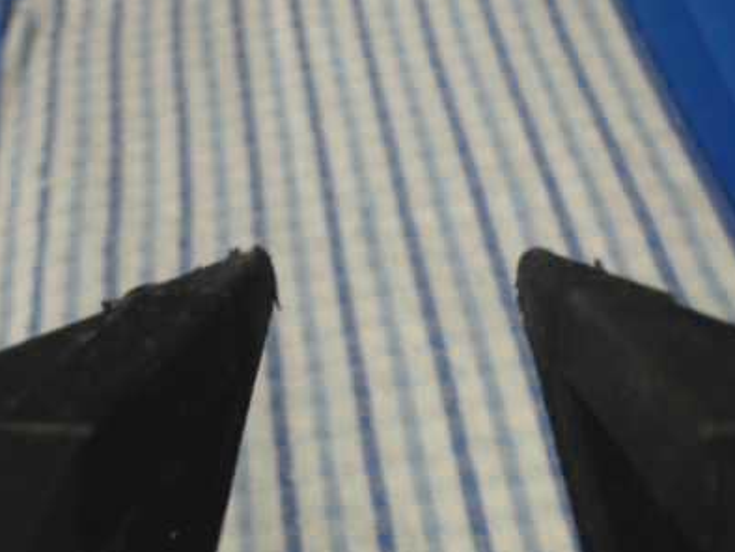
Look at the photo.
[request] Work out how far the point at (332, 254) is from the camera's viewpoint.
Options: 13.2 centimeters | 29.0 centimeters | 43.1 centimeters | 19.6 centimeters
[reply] 43.1 centimeters
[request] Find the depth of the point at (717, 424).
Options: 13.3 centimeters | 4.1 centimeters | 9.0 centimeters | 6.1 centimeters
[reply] 9.0 centimeters
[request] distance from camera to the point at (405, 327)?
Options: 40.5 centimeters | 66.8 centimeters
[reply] 40.5 centimeters
